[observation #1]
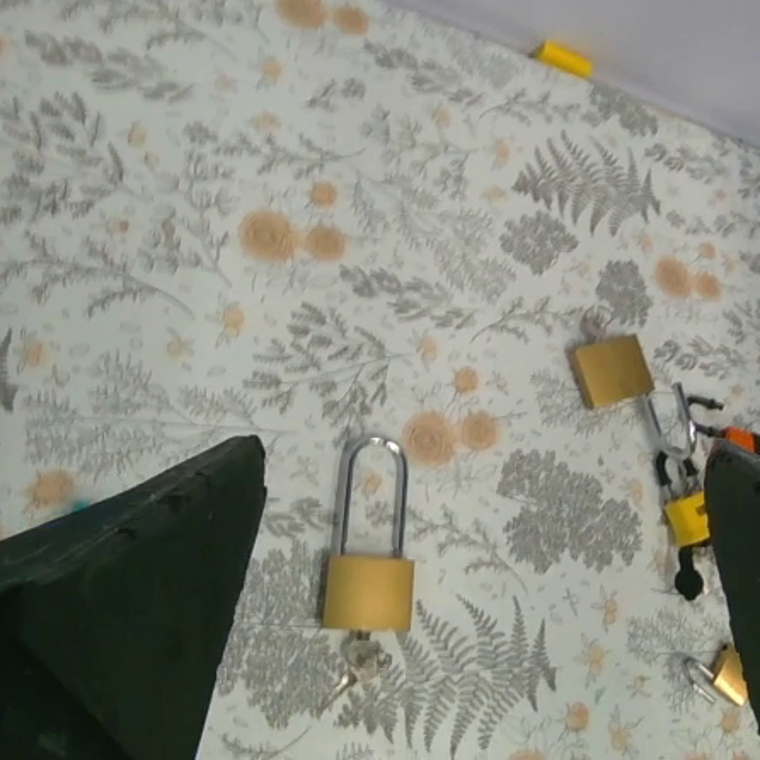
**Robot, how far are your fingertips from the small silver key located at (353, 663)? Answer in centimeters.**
36.4 centimeters

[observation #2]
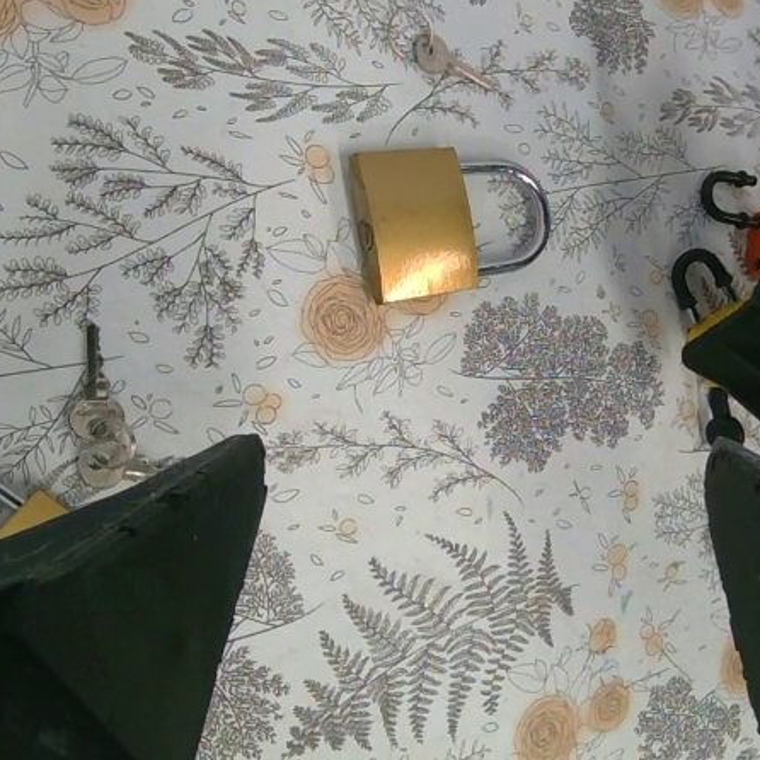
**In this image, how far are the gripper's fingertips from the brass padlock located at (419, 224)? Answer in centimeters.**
19.6 centimeters

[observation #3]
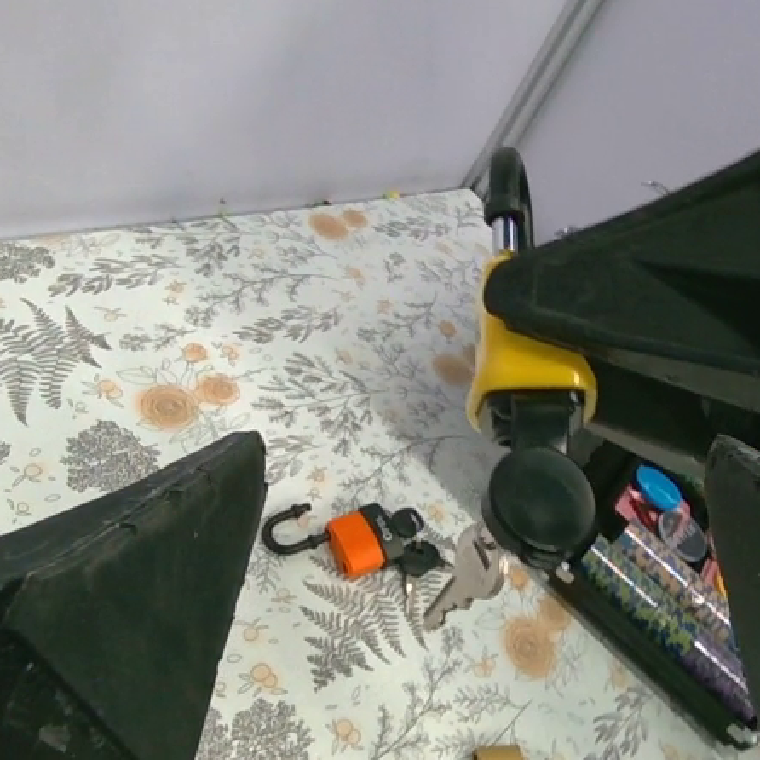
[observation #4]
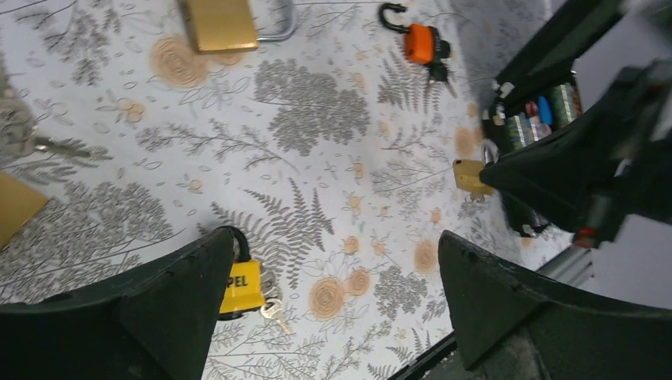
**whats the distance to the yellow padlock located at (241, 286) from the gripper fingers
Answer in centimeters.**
13.0 centimeters

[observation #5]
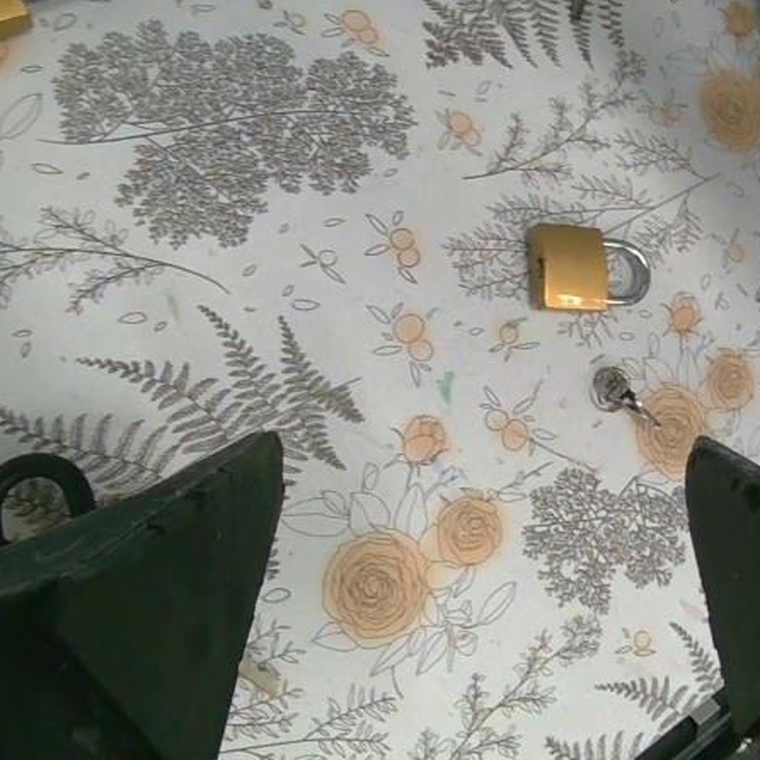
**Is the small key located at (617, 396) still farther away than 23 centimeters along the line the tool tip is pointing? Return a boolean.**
false

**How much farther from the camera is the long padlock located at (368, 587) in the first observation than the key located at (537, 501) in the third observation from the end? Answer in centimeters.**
31.6 centimeters

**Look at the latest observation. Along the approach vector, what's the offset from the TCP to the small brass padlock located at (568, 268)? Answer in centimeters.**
14.7 centimeters

